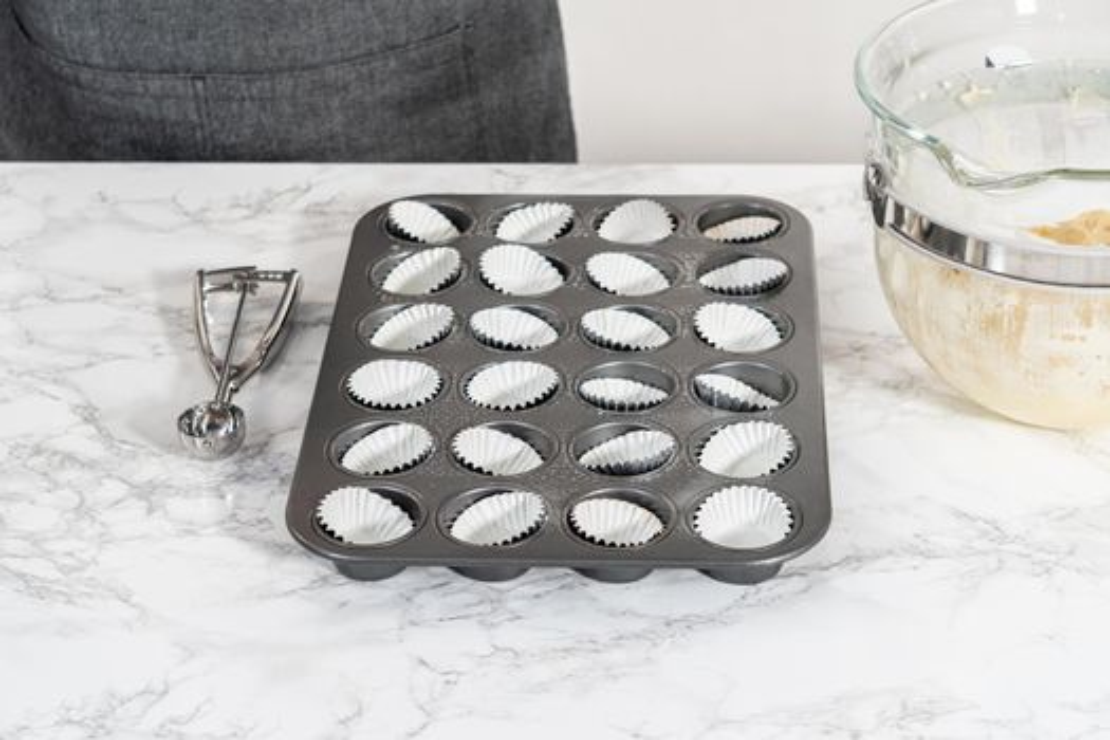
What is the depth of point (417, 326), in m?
1.379
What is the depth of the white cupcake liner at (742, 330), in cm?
135.5
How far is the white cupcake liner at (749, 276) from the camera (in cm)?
140.0
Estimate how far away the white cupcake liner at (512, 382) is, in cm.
132.3
